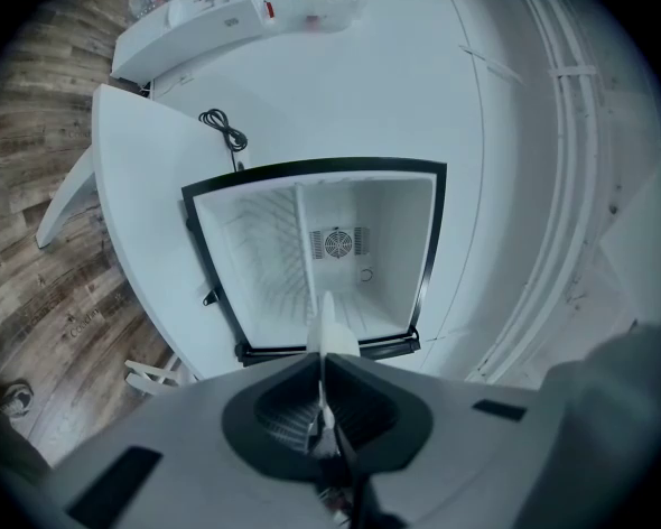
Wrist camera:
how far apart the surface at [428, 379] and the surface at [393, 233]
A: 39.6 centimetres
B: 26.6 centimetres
A
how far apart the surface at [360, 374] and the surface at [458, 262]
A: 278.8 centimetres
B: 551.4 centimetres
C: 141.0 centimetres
C
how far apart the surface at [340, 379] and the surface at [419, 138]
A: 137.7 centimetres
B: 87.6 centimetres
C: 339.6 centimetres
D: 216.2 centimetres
B
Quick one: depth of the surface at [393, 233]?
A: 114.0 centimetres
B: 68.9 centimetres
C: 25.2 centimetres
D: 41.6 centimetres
D
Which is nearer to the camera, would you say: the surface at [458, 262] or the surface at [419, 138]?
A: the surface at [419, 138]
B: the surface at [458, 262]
A
